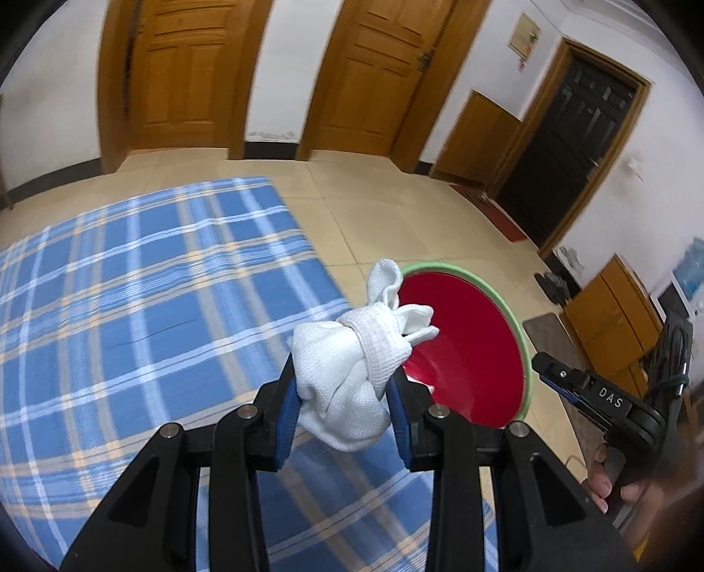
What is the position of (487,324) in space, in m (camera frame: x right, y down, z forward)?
(0.214, 0.052, 0.376)

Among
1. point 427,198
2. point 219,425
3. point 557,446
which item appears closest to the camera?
point 219,425

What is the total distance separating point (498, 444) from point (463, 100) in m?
2.29

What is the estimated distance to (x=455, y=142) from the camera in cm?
188.1

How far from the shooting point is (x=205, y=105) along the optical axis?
1255 millimetres

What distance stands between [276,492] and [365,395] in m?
0.11

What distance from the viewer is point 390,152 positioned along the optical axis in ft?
6.90

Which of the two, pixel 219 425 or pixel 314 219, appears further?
pixel 314 219

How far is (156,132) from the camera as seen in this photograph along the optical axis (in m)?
1.25

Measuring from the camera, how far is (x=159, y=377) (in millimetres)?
155

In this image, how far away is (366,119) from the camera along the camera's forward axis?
177.6cm

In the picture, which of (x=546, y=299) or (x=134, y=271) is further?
(x=546, y=299)

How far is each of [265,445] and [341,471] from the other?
0.12 m

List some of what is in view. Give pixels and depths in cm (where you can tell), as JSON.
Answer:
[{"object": "dark doorway", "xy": [572, 150]}, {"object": "tiled floor", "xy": [396, 211], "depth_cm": 153.2}]

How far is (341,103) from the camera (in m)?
1.59

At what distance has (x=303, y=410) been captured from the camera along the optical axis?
10.4cm

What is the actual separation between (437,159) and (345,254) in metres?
1.50

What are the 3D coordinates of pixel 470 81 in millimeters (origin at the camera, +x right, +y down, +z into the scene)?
(915, -1578, 1419)
